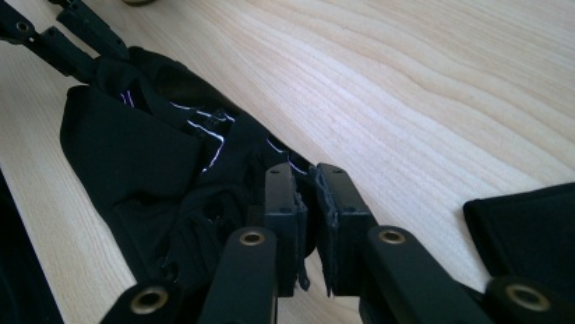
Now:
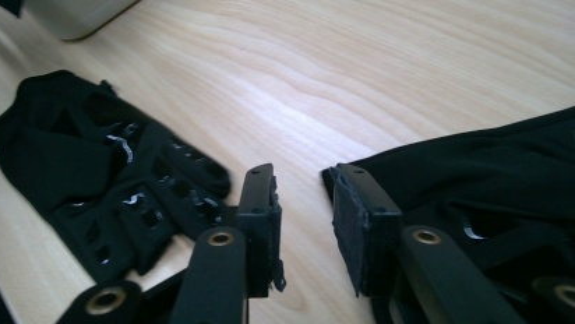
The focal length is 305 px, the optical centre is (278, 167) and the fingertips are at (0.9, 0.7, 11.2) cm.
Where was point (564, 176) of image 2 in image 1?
out of view
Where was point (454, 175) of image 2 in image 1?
out of view
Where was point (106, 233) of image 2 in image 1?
[177, 248]
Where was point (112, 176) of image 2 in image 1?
[194, 176]
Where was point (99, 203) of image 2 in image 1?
[175, 208]
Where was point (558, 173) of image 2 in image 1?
out of view
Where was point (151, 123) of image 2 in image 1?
[241, 114]
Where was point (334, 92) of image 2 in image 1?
[472, 95]
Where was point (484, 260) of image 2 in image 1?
out of view
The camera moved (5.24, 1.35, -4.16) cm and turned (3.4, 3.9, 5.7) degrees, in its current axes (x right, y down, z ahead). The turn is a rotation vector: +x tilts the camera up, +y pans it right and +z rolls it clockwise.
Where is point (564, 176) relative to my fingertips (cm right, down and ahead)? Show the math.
In image 1: out of view, so can't triangulate
Estimated depth ≈ 15.2 cm
Right of the camera ≈ 14.4 cm
Down from the camera ≈ 0.5 cm
Offset = (right, down, depth) − fingertips = (14.4, 0.5, 15.2) − (0.9, 0.7, 11.2) = (13.5, -0.2, 4.0) cm
Between the fingers? no
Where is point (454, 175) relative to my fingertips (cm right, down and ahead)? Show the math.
In image 1: out of view, so can't triangulate
Estimated depth ≈ 16.1 cm
Right of the camera = (x − centre x) × depth / focal length = (454 − 278) × 16.1 / 305 = 9.3 cm
Down from the camera = (y − centre y) × depth / focal length = (175 − 167) × 16.1 / 305 = 0.4 cm
Offset = (right, down, depth) − fingertips = (9.3, 0.4, 16.1) − (0.9, 0.7, 11.2) = (8.4, -0.3, 4.9) cm
Between the fingers? no
